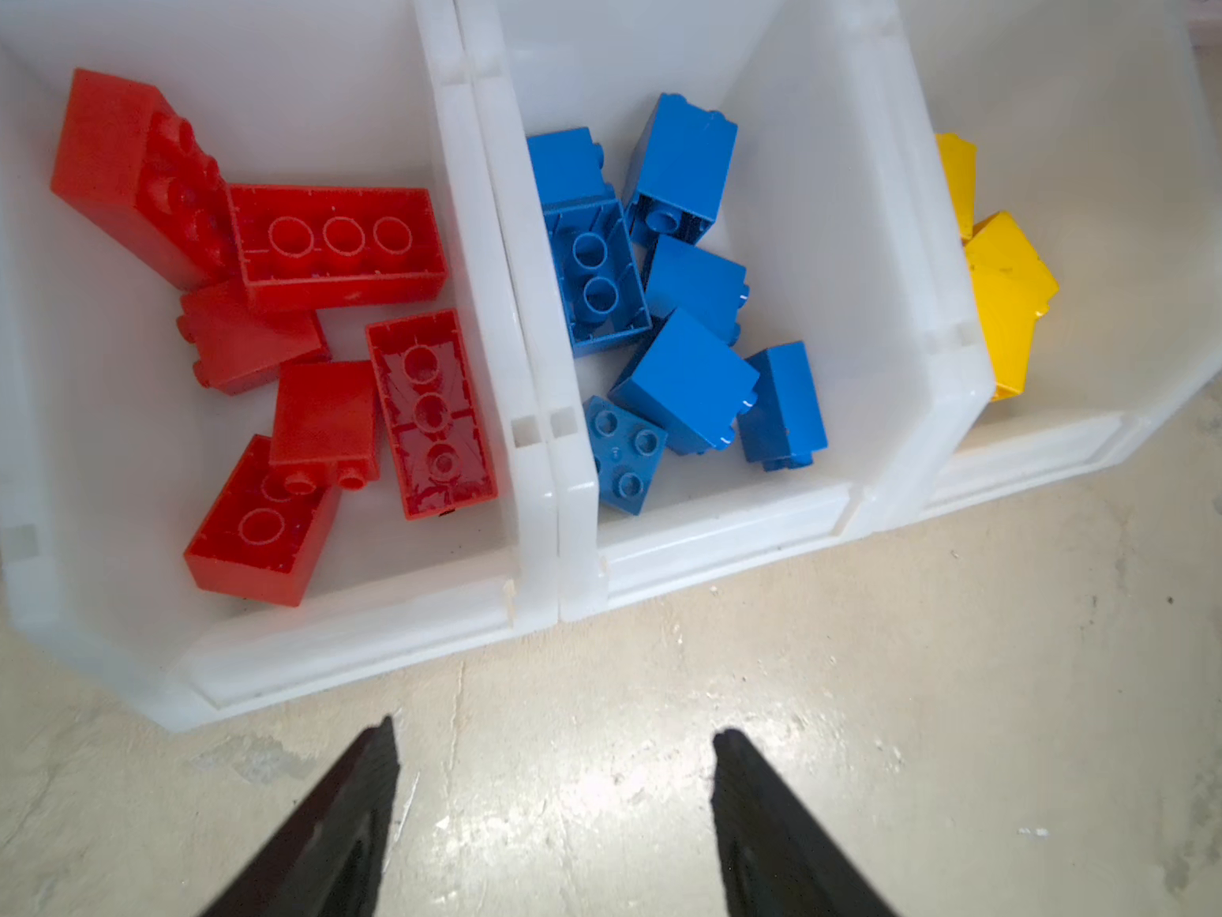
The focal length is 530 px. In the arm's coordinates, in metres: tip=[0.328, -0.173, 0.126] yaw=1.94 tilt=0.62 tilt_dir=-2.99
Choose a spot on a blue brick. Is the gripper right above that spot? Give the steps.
Blue brick: at (780, 426)
Where the gripper would land: (511, 646)
Gap right in the image ≈ 0.095 m
Gap up in the image ≈ 0.075 m
Image right, in the arm's axes = (cos(yaw), sin(yaw)) = (cos(1.94), sin(1.94)) = (-0.361, 0.933)
Image up, in the arm's axes = (-sin(yaw), cos(yaw)) = (-0.933, -0.361)
Move = gap right × image right + gap up × image up = 0.095 × (-0.361, 0.933) + 0.075 × (-0.933, -0.361) = (-0.104, 0.062) m
Target = tip + move = (0.328, -0.173) + (-0.104, 0.062) = (0.224, -0.111) m
Length of the move = √((-0.104)² + 0.062²) = 0.121 m
Lined up (within 0.02 m)? 0.121 ≥ 0.02, so no
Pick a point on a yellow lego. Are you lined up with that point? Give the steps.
Yellow lego: at (958, 152)
Where the gripper would land: (511, 646)
Gap right in the image ≈ 0.171 m
Gap up in the image ≈ 0.176 m
Image right, in the arm's axes = (cos(yaw), sin(yaw)) = (cos(1.94), sin(1.94)) = (-0.361, 0.933)
Image up, in the arm's axes = (-sin(yaw), cos(yaw)) = (-0.933, -0.361)
Move = gap right × image right + gap up × image up = 0.171 × (-0.361, 0.933) + 0.176 × (-0.933, -0.361) = (-0.226, 0.096) m
Target = tip + move = (0.328, -0.173) + (-0.226, 0.096) = (0.102, -0.077) m
Length of the move = √((-0.226)² + 0.096²) = 0.246 m
Lined up (within 0.02 m)? 0.246 ≥ 0.02, so no
